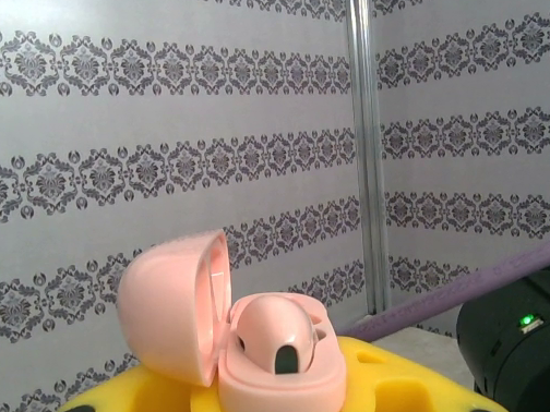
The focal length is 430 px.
depth to the open pink charging case located at (279,376) (cm) ... 6.4
depth reading for the spot at (141,177) (cm) ... 56.8
more distant: the spot at (211,399) or the spot at (516,122) ... spot at (516,122)
the spot at (409,386) distance from lens (cm) ... 7.0
the spot at (528,300) ↔ the open pink charging case located at (279,376) distance (cm) ... 13.2
3D dist the spot at (301,310) to the spot at (211,399) (cm) ... 2.0
